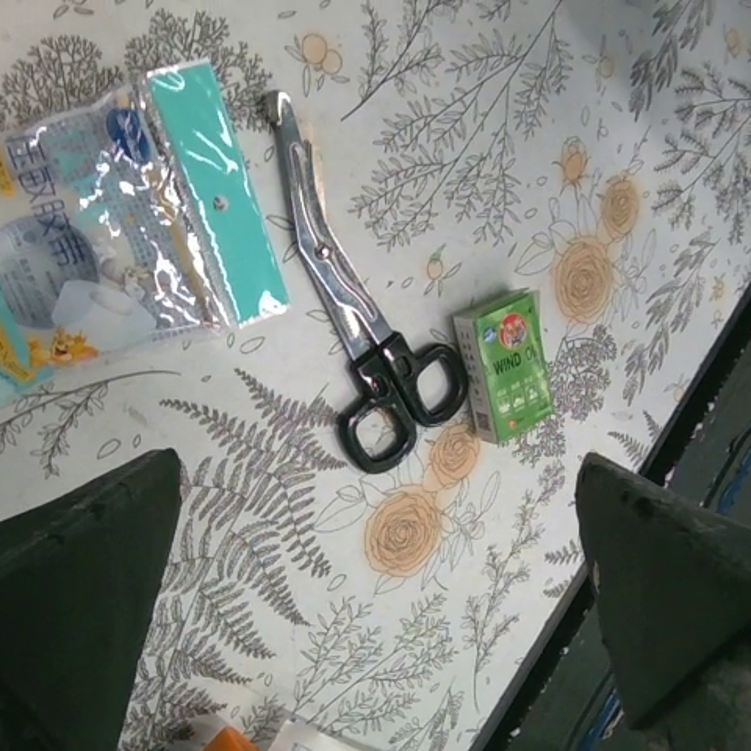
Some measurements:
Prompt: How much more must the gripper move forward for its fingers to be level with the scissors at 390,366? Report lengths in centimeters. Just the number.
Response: 9.5

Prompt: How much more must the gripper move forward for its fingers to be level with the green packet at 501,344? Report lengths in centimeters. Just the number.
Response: 11.1

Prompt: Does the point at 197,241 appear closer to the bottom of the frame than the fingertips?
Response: no

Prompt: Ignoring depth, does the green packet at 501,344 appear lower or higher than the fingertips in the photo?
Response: higher

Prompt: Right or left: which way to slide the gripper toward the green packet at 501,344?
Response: right

